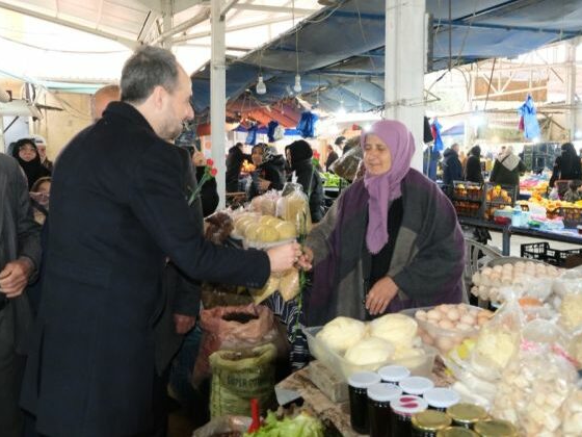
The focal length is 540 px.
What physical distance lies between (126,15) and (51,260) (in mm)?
11147

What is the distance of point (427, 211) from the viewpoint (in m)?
2.80

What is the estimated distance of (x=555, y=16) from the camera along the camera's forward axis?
494 centimetres

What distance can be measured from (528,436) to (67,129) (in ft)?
69.6

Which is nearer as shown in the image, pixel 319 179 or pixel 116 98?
pixel 116 98

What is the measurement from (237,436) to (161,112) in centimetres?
155

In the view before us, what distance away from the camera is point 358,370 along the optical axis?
5.69ft

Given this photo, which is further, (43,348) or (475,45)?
(475,45)

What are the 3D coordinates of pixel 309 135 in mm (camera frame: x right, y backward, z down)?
(405, -12081, -1844)

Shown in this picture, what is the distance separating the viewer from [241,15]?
36.1 feet

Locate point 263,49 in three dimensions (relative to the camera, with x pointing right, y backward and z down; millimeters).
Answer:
(-350, -6861, -2145)

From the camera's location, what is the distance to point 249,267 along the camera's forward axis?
78.1 inches

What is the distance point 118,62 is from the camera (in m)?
18.4

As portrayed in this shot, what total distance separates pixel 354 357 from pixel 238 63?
662cm

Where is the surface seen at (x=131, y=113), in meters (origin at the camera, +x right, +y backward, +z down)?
(-0.57, -1.91, -0.37)

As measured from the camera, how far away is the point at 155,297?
2037 mm

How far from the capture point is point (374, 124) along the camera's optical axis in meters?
2.93

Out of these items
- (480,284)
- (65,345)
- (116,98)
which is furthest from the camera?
(116,98)

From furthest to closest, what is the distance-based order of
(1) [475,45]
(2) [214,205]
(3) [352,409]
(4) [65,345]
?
1. (1) [475,45]
2. (2) [214,205]
3. (4) [65,345]
4. (3) [352,409]

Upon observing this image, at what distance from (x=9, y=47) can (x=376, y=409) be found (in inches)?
703

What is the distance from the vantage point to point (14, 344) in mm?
2500

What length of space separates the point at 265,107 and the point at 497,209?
810cm

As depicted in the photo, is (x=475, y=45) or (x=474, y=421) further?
(x=475, y=45)
